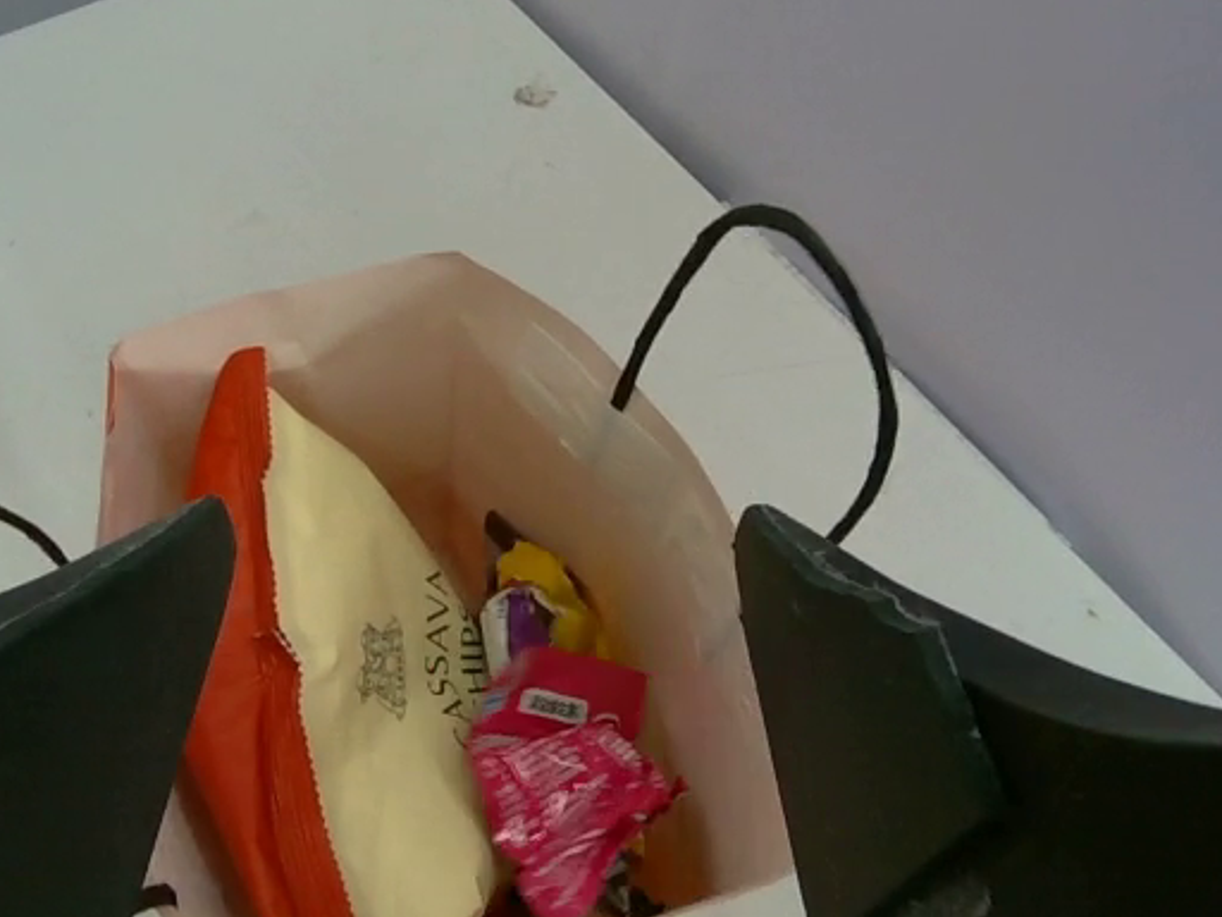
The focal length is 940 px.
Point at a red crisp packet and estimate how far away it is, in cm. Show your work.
Location: (571, 796)
Edge pixels: (483, 751), (614, 858)
Span in pixels = sqrt((614 - 483)**2 + (858 - 751)**2) = 169 px
Real span ~ 4.9 cm
Distance from the camera = focal length * real span / span in pixels = 940 * 4.9 / 169 = 27.3 cm
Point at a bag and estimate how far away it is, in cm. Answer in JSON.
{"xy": [476, 402], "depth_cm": 33.7}
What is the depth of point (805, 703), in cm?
11.5
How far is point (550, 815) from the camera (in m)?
0.271
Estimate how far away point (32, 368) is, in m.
0.561
